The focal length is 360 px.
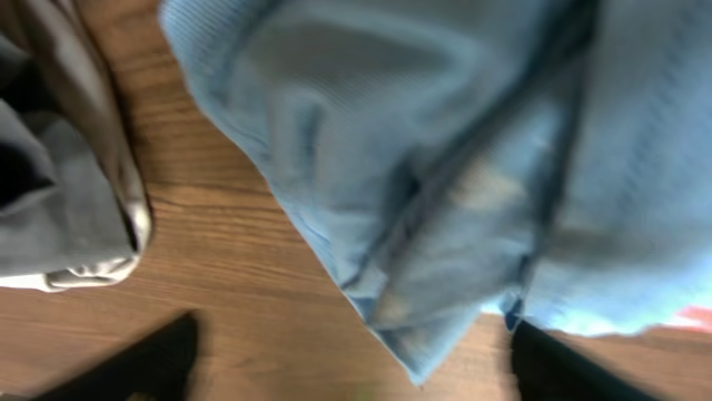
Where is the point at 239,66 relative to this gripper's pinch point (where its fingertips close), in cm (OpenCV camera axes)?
(-3.1, -7.1, 0.4)

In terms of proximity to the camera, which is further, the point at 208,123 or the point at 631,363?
the point at 631,363

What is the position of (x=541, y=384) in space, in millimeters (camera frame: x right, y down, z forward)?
(38, 38, 74)

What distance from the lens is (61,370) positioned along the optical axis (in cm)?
39.8

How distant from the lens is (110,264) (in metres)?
0.173

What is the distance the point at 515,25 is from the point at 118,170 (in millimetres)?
145

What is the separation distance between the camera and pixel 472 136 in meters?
0.092

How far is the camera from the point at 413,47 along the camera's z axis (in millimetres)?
85

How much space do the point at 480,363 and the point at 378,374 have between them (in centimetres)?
6.9

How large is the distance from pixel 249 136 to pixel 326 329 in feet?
0.458

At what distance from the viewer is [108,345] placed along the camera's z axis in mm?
314

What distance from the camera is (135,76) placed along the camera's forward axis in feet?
0.422

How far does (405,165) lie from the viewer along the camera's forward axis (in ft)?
0.337

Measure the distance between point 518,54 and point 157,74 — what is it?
0.382 feet

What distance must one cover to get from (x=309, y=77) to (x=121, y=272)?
0.499 ft

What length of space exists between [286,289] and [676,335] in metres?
0.182

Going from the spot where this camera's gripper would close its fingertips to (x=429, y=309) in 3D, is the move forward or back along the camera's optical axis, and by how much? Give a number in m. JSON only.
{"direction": "forward", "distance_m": 0.023}

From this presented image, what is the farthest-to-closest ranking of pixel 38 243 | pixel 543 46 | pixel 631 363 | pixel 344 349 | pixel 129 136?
pixel 344 349
pixel 631 363
pixel 129 136
pixel 38 243
pixel 543 46

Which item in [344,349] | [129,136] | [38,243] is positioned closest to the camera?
[38,243]

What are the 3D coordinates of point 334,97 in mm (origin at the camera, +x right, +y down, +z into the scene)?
(-6, -26, 91)

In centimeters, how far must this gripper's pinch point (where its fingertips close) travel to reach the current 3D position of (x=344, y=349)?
14.3

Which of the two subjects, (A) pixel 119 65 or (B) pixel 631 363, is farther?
(B) pixel 631 363

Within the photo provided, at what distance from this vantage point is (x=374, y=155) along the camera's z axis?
0.101 metres

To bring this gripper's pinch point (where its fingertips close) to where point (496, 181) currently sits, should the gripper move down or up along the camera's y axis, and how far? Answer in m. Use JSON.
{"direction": "up", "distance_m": 0.039}

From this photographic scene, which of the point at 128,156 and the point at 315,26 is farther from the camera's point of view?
the point at 128,156

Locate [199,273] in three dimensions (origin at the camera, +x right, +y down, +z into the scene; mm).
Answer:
(-89, 41, 204)

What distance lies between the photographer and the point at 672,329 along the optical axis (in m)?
0.153
